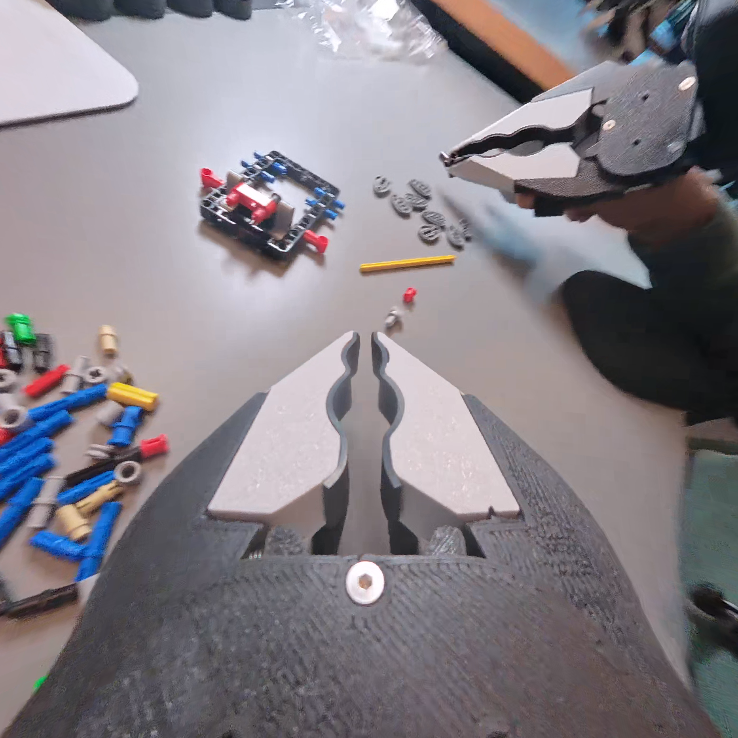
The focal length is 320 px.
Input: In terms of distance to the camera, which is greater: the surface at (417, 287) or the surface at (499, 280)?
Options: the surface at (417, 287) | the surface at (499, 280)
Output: the surface at (499, 280)
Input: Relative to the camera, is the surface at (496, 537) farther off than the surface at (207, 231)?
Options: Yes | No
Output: No
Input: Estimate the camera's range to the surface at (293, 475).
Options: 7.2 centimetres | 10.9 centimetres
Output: 7.2 centimetres
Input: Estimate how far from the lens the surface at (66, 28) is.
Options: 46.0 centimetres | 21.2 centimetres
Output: 21.2 centimetres
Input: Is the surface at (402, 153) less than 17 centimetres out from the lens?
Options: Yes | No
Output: No
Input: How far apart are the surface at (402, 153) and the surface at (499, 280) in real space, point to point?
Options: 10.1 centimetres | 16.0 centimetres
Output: 16.0 centimetres
